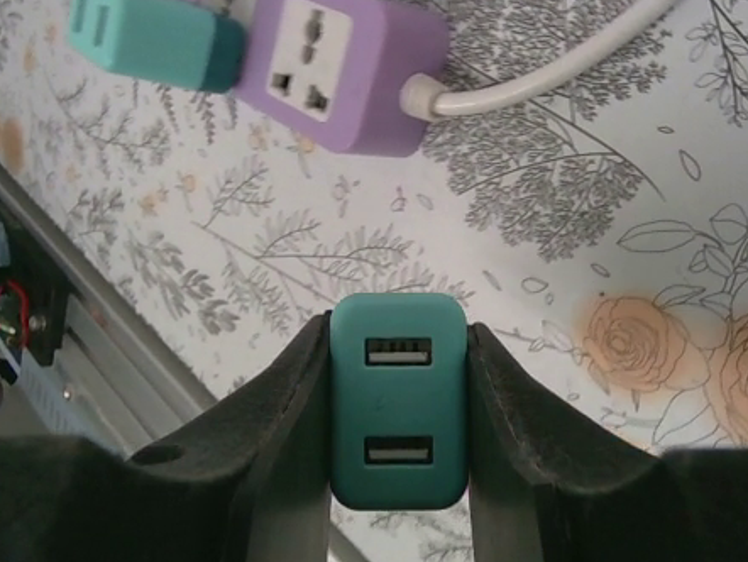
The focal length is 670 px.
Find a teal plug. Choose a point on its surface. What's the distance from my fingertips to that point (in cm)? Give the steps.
Where the fingertips would meet: pixel (403, 335), depth ≈ 14.9 cm
Teal plug: pixel (398, 346), depth ≈ 12.3 cm
Ahead = object depth - fingertip depth = 12.3 - 14.9 = -2.6 cm
Right of the fingertips ≈ -0.1 cm
Down from the fingertips ≈ -0.1 cm
Straight-line distance = √(ahead² + right² + down²) = √((-2.6)² + (-0.1)² + (-0.1)²) = 2.6 cm
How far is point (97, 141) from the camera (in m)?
0.383
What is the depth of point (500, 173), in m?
0.207
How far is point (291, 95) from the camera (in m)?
0.221
